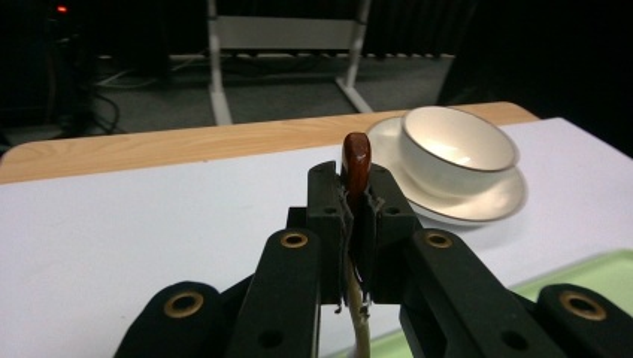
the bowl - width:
11 centimeters
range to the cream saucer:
33 centimeters
